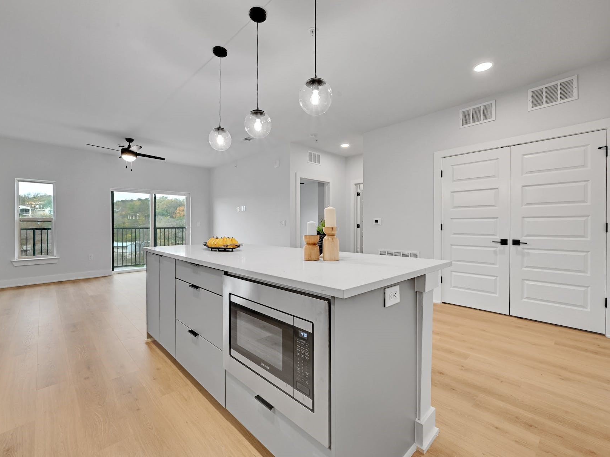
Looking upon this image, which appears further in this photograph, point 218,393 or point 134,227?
point 134,227

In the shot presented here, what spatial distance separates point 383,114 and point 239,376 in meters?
3.64

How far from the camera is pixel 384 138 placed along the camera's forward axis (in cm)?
431

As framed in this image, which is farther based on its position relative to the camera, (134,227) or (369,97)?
(134,227)

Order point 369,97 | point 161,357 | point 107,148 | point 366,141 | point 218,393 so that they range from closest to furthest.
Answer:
1. point 218,393
2. point 161,357
3. point 369,97
4. point 366,141
5. point 107,148

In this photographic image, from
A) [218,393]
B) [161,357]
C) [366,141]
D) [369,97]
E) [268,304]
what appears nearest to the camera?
[268,304]

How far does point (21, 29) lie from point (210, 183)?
215 inches

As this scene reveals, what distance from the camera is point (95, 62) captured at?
2.59 m

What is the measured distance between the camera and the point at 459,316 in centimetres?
326

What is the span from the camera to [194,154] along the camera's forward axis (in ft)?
19.9

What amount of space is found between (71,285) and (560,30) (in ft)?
24.0

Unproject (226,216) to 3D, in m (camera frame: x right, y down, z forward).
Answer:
(-1.94, -0.29, 6.91)

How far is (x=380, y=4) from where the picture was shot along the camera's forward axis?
1.97 metres

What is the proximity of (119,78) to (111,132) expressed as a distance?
2122 millimetres

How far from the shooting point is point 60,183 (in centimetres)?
539

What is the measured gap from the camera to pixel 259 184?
592 centimetres

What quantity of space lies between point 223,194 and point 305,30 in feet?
17.4

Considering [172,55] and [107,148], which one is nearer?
[172,55]

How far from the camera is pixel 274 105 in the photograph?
3.66 metres

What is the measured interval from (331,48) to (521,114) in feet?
7.41

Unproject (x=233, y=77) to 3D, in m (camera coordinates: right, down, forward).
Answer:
(-0.74, -1.56, 2.92)

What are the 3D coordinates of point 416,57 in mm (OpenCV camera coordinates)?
(1009, -1545, 2579)

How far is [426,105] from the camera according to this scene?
11.7 ft
